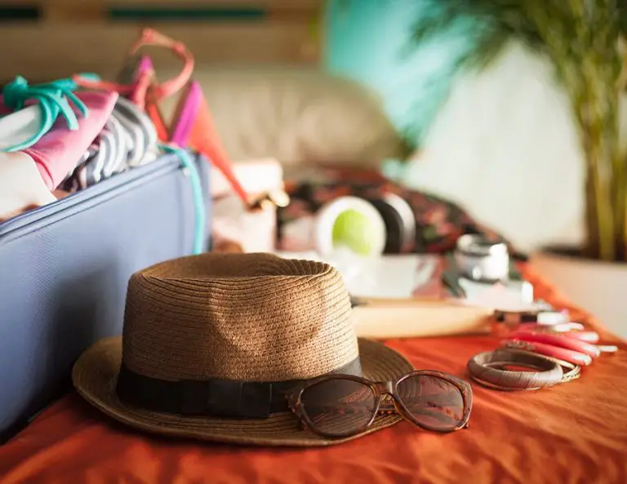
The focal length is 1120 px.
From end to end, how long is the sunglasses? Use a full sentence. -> At full length, the sunglasses measures close to 14.2 cm.
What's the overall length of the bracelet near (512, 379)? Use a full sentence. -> End to end, the bracelet near (512, 379) spans about 8.3 cm.
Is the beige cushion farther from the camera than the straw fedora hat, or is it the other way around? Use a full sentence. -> Of the two, the beige cushion and the straw fedora hat, the farther is the beige cushion.
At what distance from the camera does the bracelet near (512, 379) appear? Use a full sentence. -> The z-distance from the camera to the bracelet near (512, 379) is 93.5 cm.
